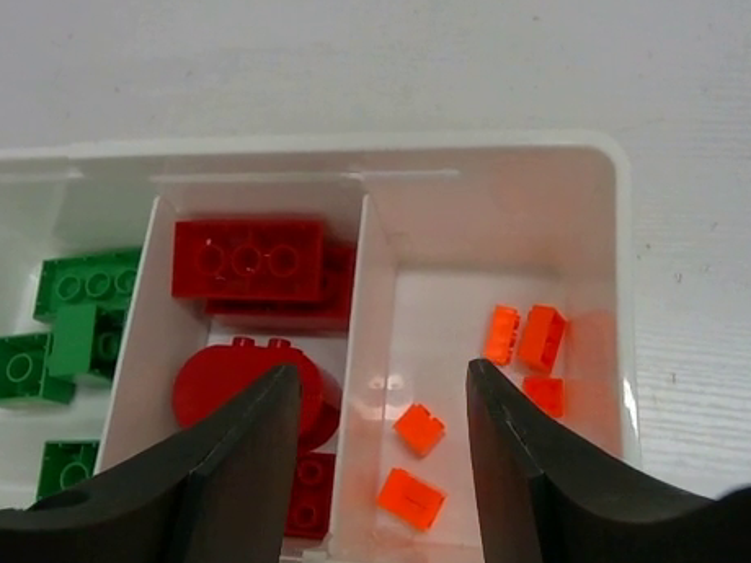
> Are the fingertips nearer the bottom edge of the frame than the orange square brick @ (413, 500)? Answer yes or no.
No
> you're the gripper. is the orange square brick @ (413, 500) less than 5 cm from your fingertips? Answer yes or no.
No
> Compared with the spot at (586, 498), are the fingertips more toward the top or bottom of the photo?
Top
